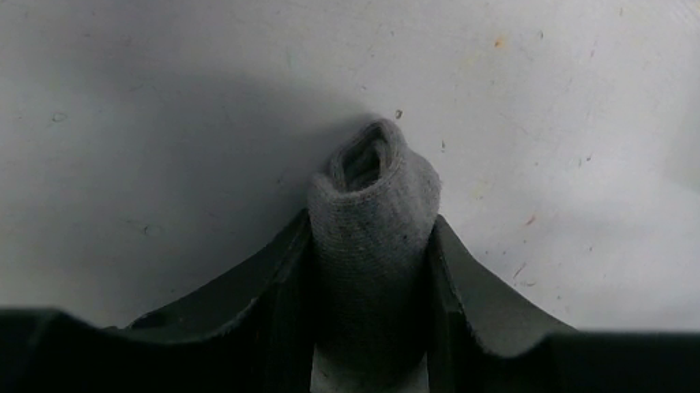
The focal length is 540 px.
[request] How far are the fingers' ends from the light grey sock?
[reply] 25 millimeters.
